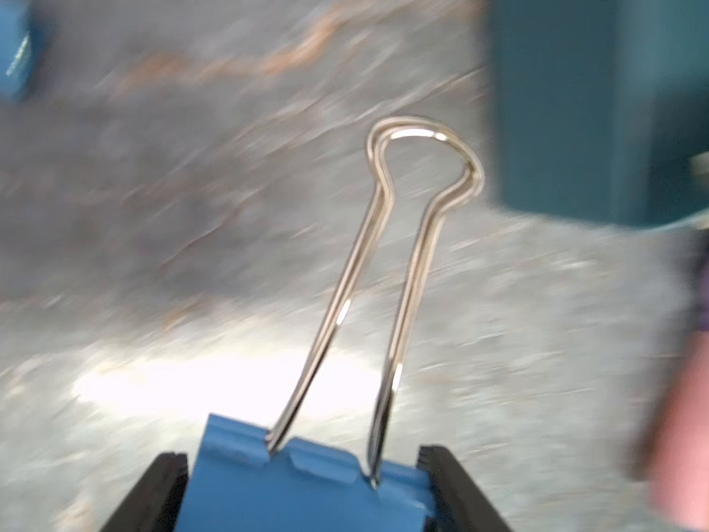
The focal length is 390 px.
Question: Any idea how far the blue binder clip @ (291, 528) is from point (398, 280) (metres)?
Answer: approx. 0.121 m

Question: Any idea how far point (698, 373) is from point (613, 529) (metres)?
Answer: approx. 0.103 m

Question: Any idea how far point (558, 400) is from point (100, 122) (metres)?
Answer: approx. 0.258 m

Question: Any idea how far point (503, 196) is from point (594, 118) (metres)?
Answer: approx. 0.053 m

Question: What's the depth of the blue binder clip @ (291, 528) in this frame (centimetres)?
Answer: approx. 7.6 cm

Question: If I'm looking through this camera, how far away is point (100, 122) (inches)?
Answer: approx. 4.9 in

